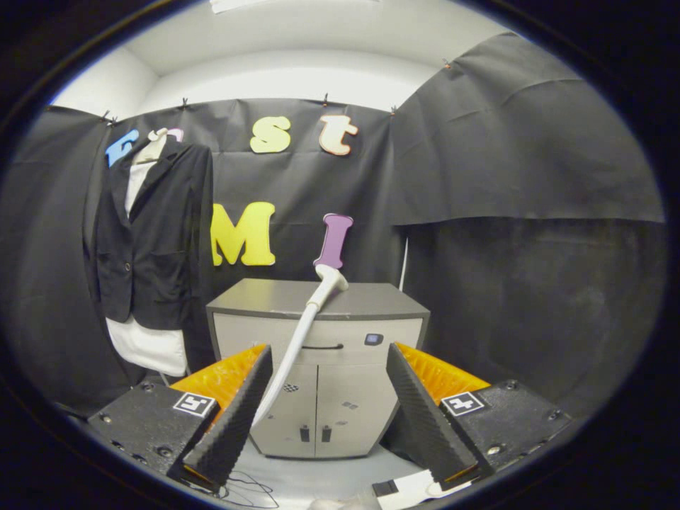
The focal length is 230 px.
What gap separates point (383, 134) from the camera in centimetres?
100.6

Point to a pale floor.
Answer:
[326,474]

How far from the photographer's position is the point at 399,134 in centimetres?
92.4

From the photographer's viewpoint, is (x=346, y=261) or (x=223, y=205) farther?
(x=346, y=261)

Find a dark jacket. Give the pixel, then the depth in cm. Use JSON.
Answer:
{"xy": [153, 241], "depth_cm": 45.1}

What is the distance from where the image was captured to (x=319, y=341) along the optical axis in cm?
47.7

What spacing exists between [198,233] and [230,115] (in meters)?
0.84

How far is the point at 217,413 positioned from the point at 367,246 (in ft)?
3.41

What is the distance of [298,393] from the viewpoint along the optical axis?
1.636ft

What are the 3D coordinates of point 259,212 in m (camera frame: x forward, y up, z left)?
(0.935, 0.215, 0.348)

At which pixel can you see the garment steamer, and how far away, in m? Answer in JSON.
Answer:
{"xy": [302, 333], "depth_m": 0.416}

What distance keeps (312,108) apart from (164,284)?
43.56 inches

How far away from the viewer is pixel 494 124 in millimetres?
387

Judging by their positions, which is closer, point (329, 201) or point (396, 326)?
point (396, 326)

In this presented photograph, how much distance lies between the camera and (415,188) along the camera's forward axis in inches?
33.18

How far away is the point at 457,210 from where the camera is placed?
1.978 ft

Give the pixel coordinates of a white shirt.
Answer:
(149, 347)

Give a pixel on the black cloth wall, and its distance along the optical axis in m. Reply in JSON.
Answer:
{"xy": [511, 163], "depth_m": 0.382}

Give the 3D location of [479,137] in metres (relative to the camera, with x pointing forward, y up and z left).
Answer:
(0.457, 0.374, -0.391)

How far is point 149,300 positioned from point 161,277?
0.09m

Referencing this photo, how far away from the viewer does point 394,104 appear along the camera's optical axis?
94.1cm

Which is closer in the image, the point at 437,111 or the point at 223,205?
the point at 437,111
